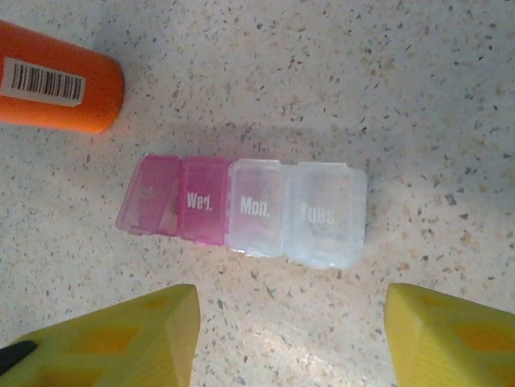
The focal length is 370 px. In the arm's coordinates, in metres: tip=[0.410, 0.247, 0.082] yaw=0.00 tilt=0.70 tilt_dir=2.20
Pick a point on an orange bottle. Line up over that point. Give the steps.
Orange bottle: pixel (48, 82)
Where the gripper would land: (360, 262)
Offset right in the picture ~ -0.149 m
Offset up in the picture ~ 0.088 m
Picture right, in the arm's axes = (cos(yaw), sin(yaw)) = (cos(0.00), sin(0.00)) = (1.000, 0.000)
Picture up, in the arm's axes = (-sin(yaw), cos(yaw)) = (0.000, 1.000)
Move = offset right * picture right + offset up * picture up = -0.149 * (1.000, 0.000) + 0.088 * (0.000, 1.000) = (-0.149, 0.088) m
Goal = tip + move = (0.410, 0.247) + (-0.149, 0.088) = (0.261, 0.335) m
Length of the move = sqrt((-0.149)**2 + 0.088**2) = 0.173 m
Lined up already (within 0.02 m)? 0.173 >= 0.02, so no
